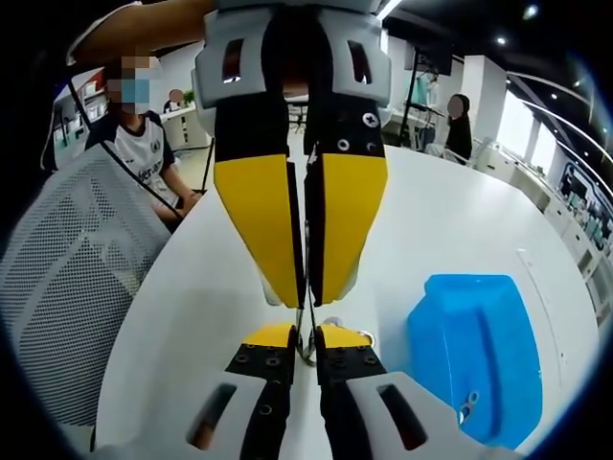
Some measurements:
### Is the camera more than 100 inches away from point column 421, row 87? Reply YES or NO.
NO

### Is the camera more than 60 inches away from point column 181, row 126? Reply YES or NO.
YES

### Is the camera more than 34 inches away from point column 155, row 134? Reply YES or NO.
NO

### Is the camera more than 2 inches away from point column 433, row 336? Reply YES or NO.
YES

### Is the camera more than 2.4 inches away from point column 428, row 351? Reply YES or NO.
YES

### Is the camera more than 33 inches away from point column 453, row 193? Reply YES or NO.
NO

